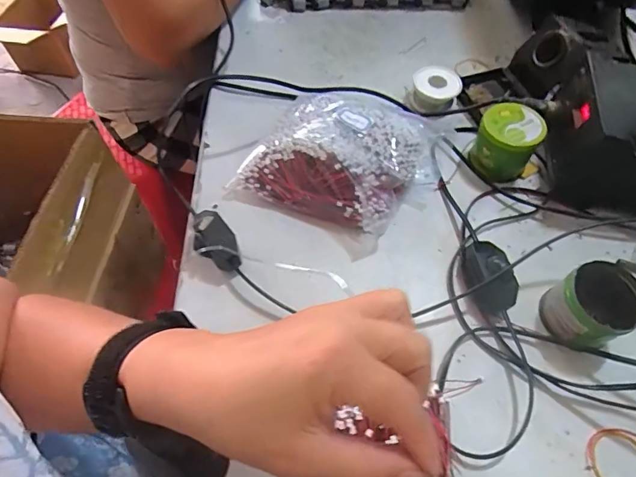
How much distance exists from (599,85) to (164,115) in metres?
0.57

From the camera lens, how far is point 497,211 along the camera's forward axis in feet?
1.39

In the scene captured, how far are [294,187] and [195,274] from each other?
0.12 meters

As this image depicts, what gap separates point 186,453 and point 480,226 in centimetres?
31.2

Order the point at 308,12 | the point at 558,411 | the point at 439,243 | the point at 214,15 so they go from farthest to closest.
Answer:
the point at 308,12 > the point at 214,15 > the point at 439,243 > the point at 558,411

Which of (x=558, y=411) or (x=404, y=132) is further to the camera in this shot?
(x=404, y=132)

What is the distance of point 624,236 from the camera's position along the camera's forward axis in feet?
1.34

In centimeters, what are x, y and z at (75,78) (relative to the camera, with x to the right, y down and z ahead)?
(-90.2, -59.6, 162.2)

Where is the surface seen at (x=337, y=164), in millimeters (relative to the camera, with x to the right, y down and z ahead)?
(17, -65, 386)

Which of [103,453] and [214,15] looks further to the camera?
[214,15]

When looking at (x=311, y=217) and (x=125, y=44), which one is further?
(x=125, y=44)

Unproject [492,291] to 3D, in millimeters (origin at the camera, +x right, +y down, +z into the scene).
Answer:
(145, 44, 362)

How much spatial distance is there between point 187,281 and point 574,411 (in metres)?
0.33

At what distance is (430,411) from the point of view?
1.036 feet

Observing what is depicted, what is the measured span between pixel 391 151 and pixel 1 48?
1.69 m

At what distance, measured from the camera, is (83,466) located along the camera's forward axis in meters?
0.41

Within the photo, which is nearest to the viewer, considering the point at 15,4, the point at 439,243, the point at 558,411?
the point at 558,411

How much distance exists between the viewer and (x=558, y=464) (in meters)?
0.31

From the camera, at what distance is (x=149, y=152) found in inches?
28.71

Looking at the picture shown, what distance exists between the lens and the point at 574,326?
335mm

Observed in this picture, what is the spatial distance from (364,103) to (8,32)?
1.60m

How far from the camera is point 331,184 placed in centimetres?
39.3

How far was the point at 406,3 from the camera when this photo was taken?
0.59 metres
